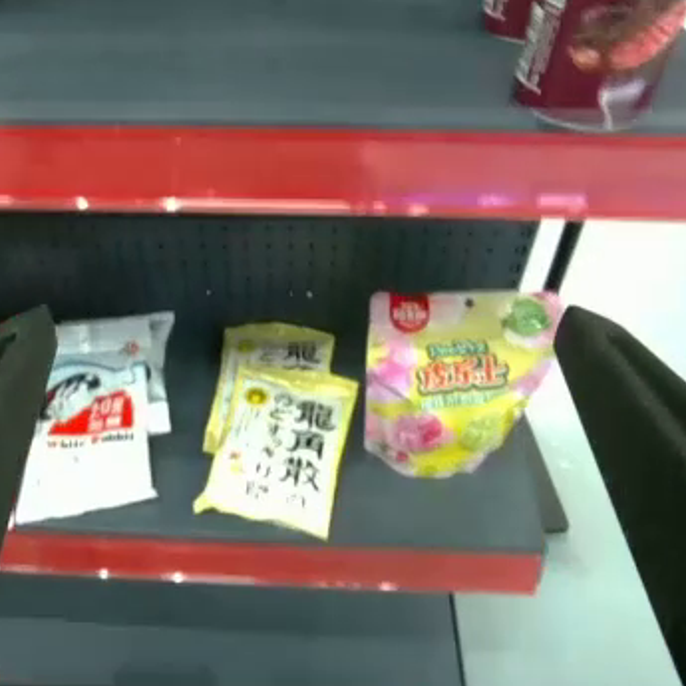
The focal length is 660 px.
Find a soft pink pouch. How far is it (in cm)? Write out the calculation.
Pixel: (454, 382)
Edge pixels: (367, 379), (537, 387)
Size in pixels = √((537 − 367)² + (387 − 379)²) = 170 px
Actual size ≈ 16.3 cm
Distance from the camera = focal length × actual size ÷ size in pixels = 660 × 16.3 ÷ 170 = 63.3 cm
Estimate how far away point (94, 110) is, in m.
0.332
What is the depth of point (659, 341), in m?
1.526
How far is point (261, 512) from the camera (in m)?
0.628
